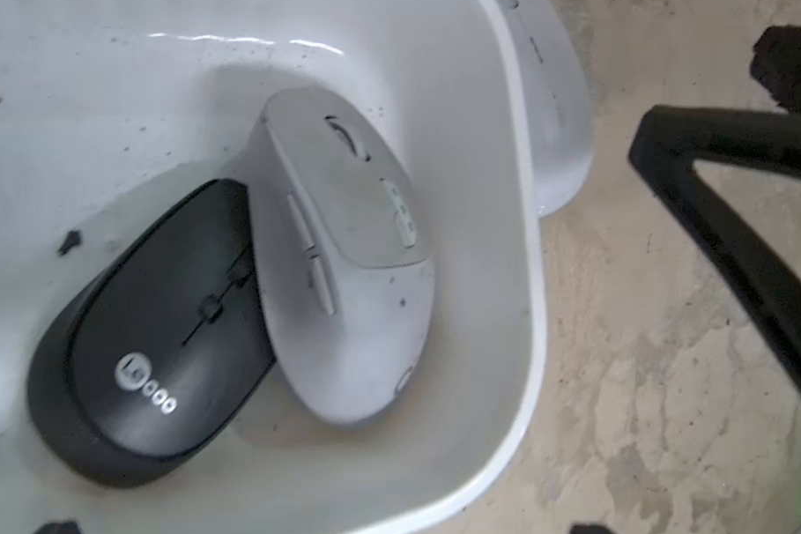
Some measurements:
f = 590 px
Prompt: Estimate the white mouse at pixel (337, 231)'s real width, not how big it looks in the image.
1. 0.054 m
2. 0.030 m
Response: 1. 0.054 m

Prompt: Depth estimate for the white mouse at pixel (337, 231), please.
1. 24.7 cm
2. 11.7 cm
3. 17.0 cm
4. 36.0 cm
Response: 3. 17.0 cm

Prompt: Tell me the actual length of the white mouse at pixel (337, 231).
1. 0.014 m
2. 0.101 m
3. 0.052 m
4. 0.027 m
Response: 2. 0.101 m

